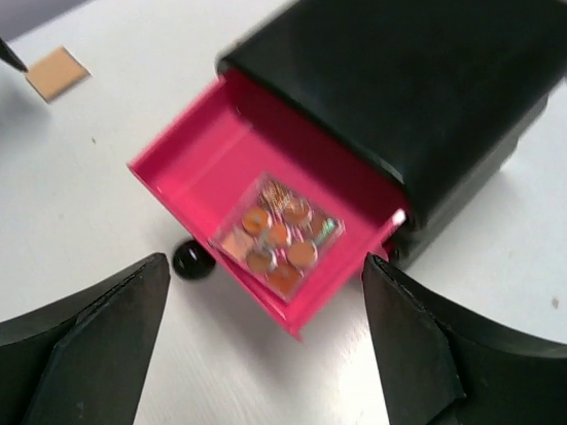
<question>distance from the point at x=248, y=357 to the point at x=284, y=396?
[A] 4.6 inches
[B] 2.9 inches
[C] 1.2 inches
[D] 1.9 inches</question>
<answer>D</answer>
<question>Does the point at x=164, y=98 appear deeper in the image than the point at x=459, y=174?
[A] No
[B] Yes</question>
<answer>B</answer>
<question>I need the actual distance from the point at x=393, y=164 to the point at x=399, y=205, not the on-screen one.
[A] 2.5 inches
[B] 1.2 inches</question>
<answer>B</answer>
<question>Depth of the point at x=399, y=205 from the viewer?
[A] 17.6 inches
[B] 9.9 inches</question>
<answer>B</answer>
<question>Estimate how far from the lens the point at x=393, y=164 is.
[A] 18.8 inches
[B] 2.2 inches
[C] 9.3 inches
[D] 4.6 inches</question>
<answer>C</answer>
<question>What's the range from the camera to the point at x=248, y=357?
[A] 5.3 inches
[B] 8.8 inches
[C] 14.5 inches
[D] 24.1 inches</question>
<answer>C</answer>
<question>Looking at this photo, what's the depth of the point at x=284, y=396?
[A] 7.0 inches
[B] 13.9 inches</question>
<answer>B</answer>
